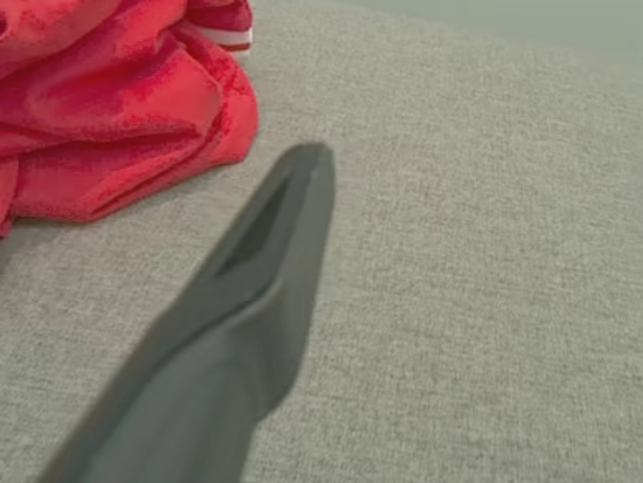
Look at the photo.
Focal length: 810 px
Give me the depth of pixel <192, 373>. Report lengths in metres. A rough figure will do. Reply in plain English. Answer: From the lens, pixel <192, 373> is about 0.08 metres away.
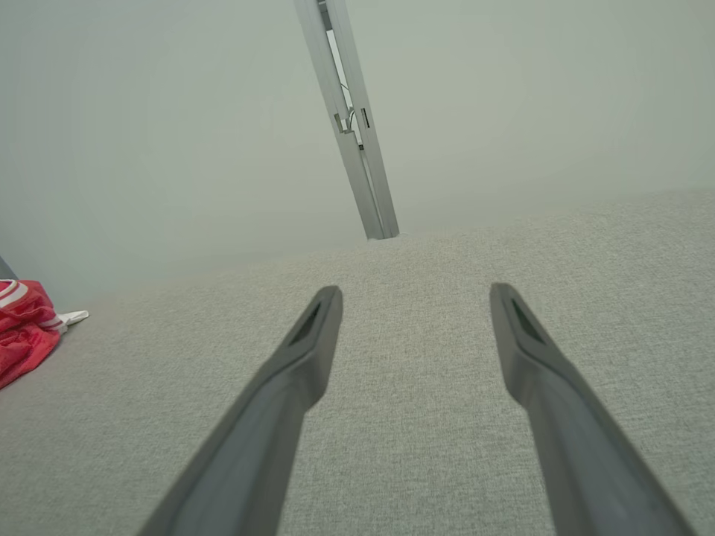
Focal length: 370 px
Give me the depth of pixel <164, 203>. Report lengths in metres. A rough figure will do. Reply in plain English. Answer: From the lens, pixel <164, 203> is about 0.87 metres away.
